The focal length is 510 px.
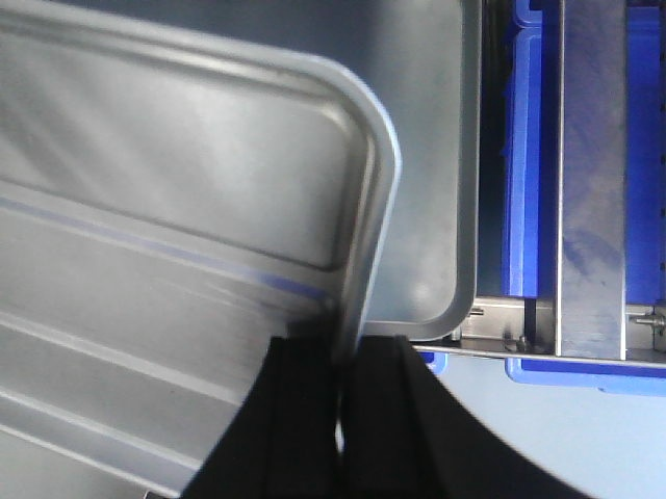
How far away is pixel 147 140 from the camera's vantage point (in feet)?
0.466

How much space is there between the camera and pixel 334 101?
0.118m

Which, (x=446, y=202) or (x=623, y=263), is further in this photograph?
(x=446, y=202)

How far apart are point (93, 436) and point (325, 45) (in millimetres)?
243

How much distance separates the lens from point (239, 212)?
141 mm

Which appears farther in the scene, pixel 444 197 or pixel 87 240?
pixel 444 197

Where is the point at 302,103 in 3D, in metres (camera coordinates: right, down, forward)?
(-0.007, -0.031, 0.124)

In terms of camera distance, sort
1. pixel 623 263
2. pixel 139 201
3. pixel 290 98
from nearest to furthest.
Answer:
pixel 290 98 < pixel 139 201 < pixel 623 263

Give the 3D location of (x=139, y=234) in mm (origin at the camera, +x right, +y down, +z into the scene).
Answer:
(-57, 0, 153)

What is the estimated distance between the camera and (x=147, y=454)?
0.173 m

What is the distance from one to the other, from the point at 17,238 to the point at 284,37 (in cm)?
20.7

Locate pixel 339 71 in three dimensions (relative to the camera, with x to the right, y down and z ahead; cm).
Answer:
(0.2, -3.4, 10.7)

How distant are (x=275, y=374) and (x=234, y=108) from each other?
0.070m

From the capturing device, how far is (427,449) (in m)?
0.070

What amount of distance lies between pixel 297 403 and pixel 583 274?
0.758ft

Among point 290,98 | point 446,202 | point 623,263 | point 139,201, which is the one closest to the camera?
point 290,98

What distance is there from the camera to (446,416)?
7.9cm

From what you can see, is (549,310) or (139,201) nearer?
(139,201)

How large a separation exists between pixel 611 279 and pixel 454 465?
243 mm

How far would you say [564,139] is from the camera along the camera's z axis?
275mm

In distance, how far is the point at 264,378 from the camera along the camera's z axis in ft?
0.309

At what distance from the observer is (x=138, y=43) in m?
0.129

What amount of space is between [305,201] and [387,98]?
217 millimetres
